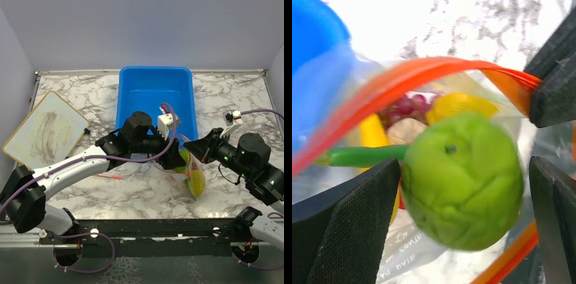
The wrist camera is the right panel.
Fingertips to the lime near (463, 180): how far (centimetres)? No need to be exact.
approx. 3 centimetres
